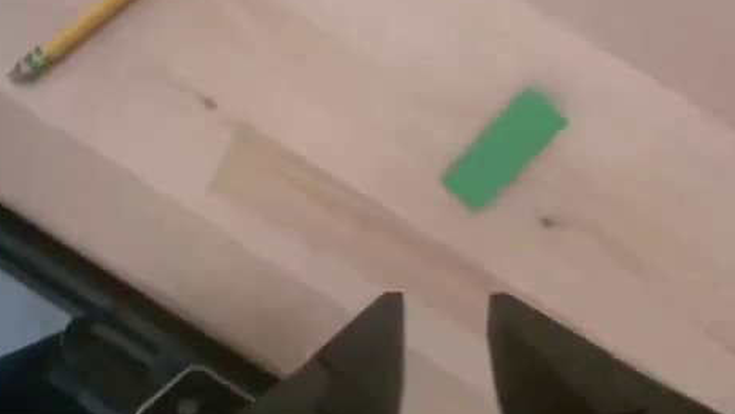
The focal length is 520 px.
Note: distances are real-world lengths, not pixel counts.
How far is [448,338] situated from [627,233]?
84 millimetres

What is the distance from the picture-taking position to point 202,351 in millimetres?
238

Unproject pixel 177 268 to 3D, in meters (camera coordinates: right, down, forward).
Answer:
(-0.086, 0.029, 0.240)

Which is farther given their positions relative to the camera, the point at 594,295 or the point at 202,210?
the point at 202,210

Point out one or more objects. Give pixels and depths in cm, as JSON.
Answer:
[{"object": "yellow pencil", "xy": [108, 7], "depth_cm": 21.9}]

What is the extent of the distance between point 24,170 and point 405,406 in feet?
0.676

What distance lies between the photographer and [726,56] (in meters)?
0.169

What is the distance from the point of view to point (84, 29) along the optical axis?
0.733 feet

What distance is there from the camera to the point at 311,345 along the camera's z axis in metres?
0.231

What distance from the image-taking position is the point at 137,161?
233 millimetres

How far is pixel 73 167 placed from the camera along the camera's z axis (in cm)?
24.2

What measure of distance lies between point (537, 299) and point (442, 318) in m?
0.040

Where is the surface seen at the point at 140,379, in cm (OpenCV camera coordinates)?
(-9.1, 7.0, 21.1)

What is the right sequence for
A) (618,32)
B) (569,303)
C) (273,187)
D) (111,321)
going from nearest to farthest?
1. (618,32)
2. (569,303)
3. (273,187)
4. (111,321)

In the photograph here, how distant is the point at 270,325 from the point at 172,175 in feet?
0.260

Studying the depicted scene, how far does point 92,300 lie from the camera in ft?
0.811

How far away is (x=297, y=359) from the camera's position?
234mm

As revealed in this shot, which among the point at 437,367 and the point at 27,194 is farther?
the point at 27,194
